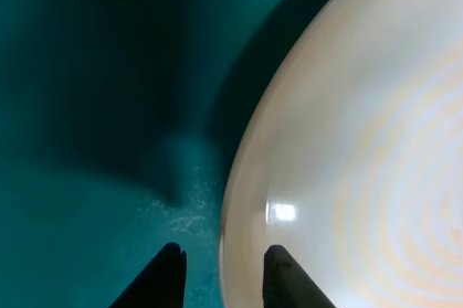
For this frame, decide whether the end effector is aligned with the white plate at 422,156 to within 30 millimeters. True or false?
false
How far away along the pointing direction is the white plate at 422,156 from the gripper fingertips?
roughly 18 millimeters
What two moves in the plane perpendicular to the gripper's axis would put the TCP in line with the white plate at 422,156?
57 millimeters right, then 22 millimeters up
